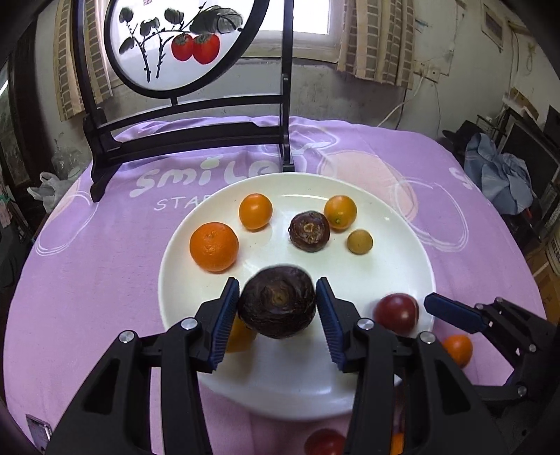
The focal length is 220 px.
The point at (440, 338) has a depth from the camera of 6 inches.
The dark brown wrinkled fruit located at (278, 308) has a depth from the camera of 4 inches.
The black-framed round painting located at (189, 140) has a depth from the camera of 12 inches.
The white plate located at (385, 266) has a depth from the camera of 8 inches.
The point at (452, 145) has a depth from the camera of 32 inches.
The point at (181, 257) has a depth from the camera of 7 inches.
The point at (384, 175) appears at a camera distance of 12 inches.
